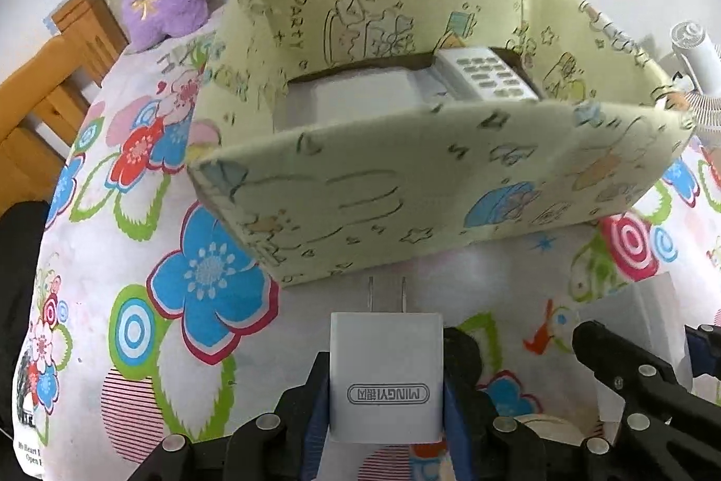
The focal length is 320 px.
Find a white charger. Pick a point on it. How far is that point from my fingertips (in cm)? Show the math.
Where the fingertips would meet: at (382, 362), depth: about 13.1 cm
White charger: at (386, 358), depth: about 10.3 cm
Forward = object depth - fingertip depth = 10.3 - 13.1 = -2.8 cm
Right of the fingertips: about 0.2 cm
Down from the fingertips: about -0.9 cm
Straight-line distance = sqrt(forward^2 + right^2 + down^2) = sqrt((-2.8)^2 + 0.2^2 + (-0.9)^2) = 2.9 cm
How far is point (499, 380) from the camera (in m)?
0.141
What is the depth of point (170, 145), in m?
0.186
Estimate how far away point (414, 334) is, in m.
0.105
